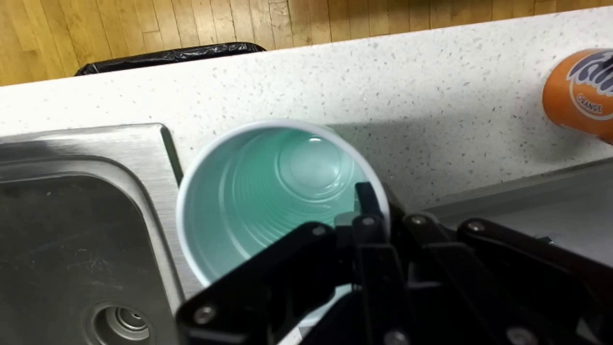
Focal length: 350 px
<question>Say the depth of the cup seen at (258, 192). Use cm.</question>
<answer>approx. 23 cm</answer>
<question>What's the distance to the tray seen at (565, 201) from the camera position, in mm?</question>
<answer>approx. 275 mm</answer>
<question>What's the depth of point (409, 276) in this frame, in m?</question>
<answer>approx. 0.12 m</answer>
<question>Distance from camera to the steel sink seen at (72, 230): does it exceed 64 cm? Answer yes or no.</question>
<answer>no</answer>
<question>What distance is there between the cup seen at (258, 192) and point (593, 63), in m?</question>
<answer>approx. 0.22 m</answer>
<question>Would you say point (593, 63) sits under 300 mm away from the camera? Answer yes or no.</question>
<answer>yes</answer>
